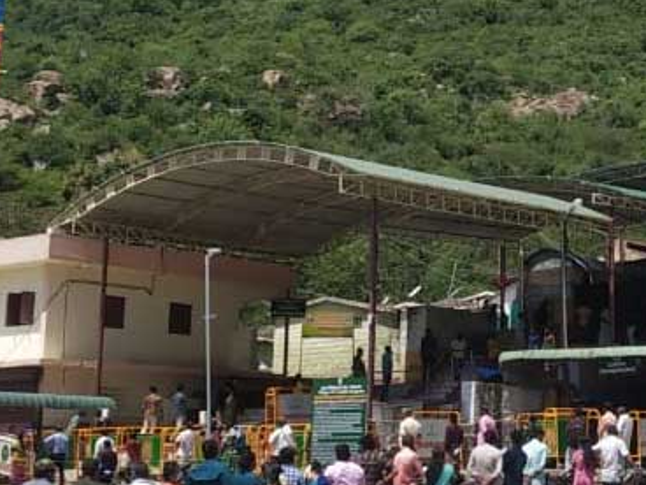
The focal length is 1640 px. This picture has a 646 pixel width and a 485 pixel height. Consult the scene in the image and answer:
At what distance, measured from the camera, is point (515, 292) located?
38939 millimetres

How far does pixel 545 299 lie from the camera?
3827cm

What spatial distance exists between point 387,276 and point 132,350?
30.5m

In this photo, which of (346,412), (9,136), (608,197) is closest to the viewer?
(346,412)

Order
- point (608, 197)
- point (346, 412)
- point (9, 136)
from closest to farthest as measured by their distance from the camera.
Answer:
point (346, 412)
point (608, 197)
point (9, 136)

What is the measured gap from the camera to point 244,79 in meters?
77.0

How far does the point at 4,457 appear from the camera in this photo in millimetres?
30042

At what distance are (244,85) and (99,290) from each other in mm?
38582

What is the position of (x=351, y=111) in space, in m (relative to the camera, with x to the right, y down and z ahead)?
(1.34, -5.97, 74.90)

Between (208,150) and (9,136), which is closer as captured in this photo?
(208,150)

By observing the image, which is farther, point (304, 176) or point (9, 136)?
point (9, 136)

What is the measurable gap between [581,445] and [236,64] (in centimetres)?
5641

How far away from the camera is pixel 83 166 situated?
6929 centimetres

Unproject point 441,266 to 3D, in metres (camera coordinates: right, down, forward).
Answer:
(5.16, 1.04, 71.16)

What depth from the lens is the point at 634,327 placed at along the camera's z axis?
3785 cm

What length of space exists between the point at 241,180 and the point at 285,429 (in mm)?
10392

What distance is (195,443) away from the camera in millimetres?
25493

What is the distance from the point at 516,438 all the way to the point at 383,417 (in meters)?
7.98

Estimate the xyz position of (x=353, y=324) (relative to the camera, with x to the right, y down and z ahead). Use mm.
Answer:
(881, 2264, 45920)

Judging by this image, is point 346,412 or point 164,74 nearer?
point 346,412

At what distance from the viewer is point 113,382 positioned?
128 feet

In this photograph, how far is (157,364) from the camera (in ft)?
130

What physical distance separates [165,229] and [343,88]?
38.7m
